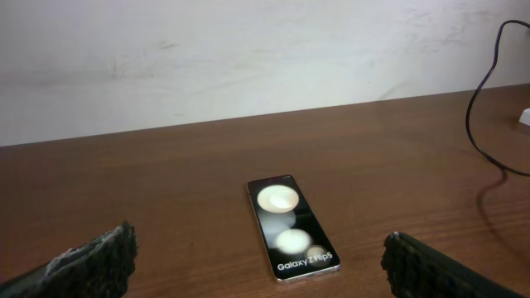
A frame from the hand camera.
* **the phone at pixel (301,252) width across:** 69 millimeters
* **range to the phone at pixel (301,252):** 290 millimeters
